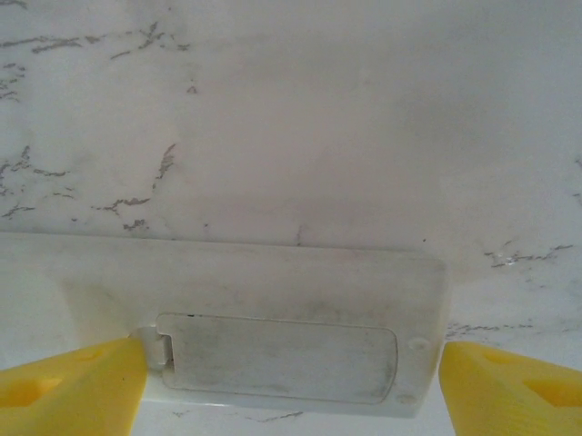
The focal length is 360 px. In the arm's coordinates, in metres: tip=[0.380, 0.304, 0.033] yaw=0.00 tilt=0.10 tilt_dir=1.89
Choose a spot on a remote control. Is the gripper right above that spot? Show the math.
Remote control: pixel (273, 301)
Where the gripper would land: (293, 358)
Offset right in the image ≈ -0.004 m
Offset up in the image ≈ 0.018 m
Image right, in the arm's axes = (cos(yaw), sin(yaw)) = (cos(0.00), sin(0.00)) = (1.000, 0.000)
Image up, in the arm's axes = (-sin(yaw), cos(yaw)) = (0.000, 1.000)
Move = offset right × image right + offset up × image up = -0.004 × (1.000, 0.000) + 0.018 × (0.000, 1.000) = (-0.004, 0.018) m
Goal = tip + move = (0.380, 0.304) + (-0.004, 0.018) = (0.376, 0.322) m
Length of the move = √((-0.004)² + 0.018²) = 0.018 m
Lined up (within 0.02 m)? 0.018 < 0.02, so yes
